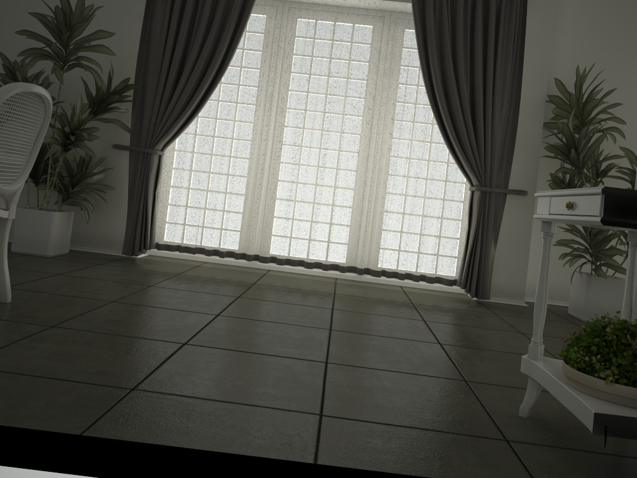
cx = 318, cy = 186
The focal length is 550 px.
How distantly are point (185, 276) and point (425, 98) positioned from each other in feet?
8.08

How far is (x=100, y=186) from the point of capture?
15.2ft

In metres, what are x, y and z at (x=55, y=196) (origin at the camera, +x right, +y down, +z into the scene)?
(-2.35, 0.08, 4.92)

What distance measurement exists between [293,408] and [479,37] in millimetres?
3647

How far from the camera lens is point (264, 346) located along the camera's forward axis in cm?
247

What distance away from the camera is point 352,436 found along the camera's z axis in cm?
161

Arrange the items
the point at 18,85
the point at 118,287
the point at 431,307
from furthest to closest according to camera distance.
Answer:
1. the point at 431,307
2. the point at 118,287
3. the point at 18,85

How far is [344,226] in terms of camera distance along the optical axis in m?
4.77

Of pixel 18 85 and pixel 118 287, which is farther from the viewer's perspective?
pixel 118 287

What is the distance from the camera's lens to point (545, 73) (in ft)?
15.6

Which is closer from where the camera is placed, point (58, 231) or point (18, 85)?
point (18, 85)

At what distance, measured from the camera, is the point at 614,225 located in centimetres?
201

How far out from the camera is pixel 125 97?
452 cm

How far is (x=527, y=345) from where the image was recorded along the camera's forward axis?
10.3 feet

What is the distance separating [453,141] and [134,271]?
269 centimetres

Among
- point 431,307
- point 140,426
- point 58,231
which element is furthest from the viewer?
point 58,231

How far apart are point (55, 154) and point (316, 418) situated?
157 inches

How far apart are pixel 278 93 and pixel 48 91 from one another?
82.0 inches

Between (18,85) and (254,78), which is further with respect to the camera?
(254,78)

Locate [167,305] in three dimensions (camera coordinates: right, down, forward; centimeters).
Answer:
(-84, 66, 306)

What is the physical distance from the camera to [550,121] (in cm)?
503

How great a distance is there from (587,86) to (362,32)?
2.13 metres

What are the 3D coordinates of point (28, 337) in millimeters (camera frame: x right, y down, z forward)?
(-1163, 601, 2201)
